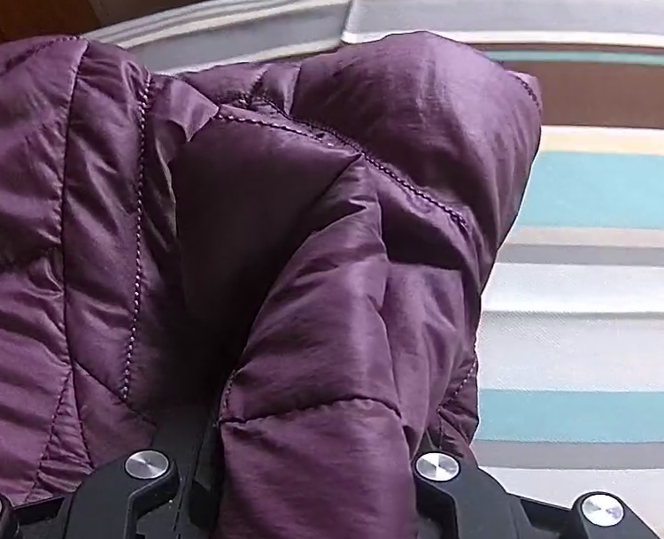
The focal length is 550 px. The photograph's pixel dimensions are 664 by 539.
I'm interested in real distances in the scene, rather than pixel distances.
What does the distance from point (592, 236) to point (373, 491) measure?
16.3 cm

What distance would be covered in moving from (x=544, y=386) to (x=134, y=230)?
0.442ft

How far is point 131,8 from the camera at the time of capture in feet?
4.591

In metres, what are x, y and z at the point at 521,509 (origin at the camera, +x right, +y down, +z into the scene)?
(0.030, 0.038, 0.078)

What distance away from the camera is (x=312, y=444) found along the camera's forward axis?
0.076m

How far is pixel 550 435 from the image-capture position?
0.160 m

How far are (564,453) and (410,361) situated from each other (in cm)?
9.4

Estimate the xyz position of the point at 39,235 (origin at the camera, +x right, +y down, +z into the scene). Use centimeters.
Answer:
(-6.8, -0.7, 11.6)

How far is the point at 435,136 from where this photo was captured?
4.45 inches

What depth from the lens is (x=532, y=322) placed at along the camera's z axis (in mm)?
184

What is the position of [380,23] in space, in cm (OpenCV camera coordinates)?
(3.0, -14.1, 29.5)

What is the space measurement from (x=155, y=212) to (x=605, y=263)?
0.159 m

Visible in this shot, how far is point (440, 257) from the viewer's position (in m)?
0.106

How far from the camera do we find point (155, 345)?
11.6 cm

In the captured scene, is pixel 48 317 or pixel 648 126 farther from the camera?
pixel 648 126

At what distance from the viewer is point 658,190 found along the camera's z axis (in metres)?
0.199

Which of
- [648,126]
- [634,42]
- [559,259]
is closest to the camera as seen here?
[559,259]

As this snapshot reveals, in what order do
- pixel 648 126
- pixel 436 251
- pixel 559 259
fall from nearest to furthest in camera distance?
pixel 436 251, pixel 559 259, pixel 648 126

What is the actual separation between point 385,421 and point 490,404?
104 millimetres

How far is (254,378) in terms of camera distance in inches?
3.48

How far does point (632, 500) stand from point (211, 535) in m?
0.132

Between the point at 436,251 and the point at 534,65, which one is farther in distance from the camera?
the point at 534,65

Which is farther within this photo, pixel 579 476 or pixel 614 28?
pixel 614 28
